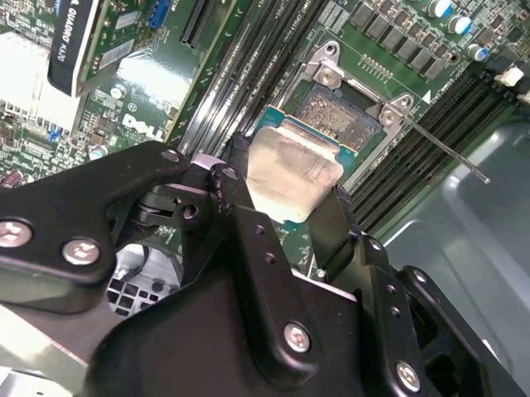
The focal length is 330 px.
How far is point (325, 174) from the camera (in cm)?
14.4
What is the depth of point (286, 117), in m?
0.135
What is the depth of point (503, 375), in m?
0.084
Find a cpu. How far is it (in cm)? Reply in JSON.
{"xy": [294, 165], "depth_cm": 14.2}
